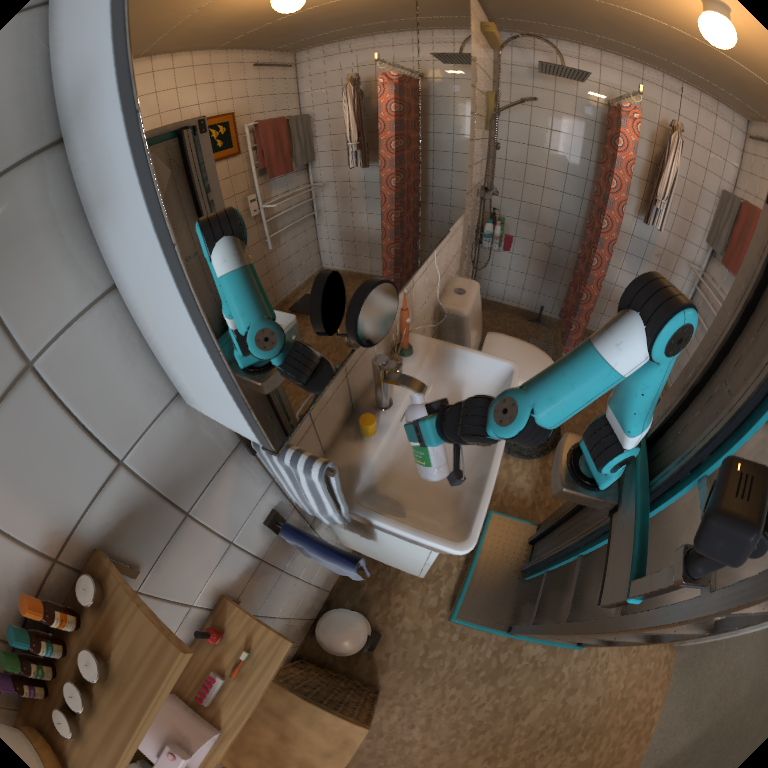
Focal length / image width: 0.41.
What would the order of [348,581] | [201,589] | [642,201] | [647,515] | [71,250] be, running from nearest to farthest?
[71,250], [201,589], [647,515], [348,581], [642,201]

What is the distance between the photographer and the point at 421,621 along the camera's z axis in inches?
44.10

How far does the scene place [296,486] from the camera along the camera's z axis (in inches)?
19.67

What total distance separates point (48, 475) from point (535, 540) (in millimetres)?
1498

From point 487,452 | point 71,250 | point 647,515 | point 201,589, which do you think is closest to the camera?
point 71,250

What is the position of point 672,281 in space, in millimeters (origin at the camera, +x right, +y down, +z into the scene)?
(2279, -810, 1647)

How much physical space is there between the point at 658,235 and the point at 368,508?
2.61m

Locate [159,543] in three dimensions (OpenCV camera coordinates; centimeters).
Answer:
(-30.4, 21.6, 31.1)

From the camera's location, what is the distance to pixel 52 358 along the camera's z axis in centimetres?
15.9

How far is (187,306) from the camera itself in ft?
0.55

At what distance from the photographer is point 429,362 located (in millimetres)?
979

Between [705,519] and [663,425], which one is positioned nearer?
[705,519]

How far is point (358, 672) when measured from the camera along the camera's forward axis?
958 millimetres

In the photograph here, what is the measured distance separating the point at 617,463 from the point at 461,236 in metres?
1.41

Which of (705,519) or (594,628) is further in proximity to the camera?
(594,628)

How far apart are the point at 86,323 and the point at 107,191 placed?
0.13 m

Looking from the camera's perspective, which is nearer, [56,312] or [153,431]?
[56,312]

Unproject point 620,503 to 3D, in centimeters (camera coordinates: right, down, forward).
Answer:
(53.1, 26.8, 53.1)

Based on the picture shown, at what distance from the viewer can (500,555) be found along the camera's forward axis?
3.889ft

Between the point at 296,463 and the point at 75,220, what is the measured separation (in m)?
0.39

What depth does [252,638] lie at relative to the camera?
0.40 metres

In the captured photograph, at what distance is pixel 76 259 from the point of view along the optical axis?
157mm

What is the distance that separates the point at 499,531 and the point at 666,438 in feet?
3.11
